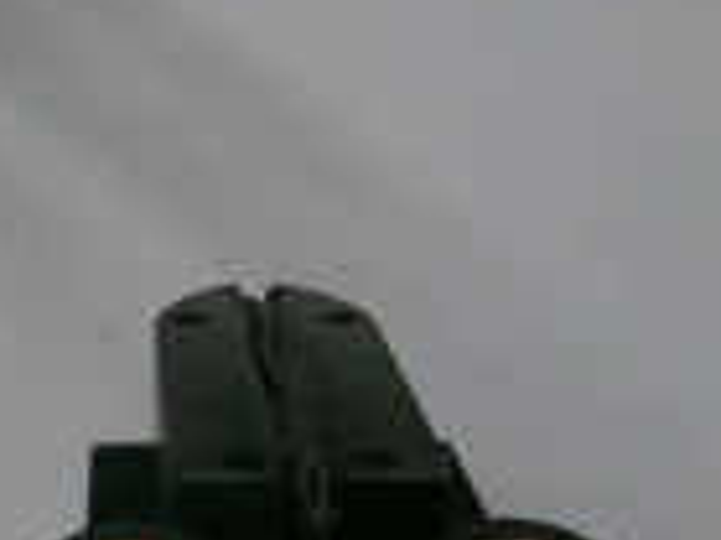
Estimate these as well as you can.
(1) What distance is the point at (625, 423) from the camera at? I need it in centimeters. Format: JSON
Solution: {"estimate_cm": 22}
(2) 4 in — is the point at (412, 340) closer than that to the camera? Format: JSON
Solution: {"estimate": false}
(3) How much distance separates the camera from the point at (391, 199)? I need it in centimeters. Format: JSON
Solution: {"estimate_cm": 24}
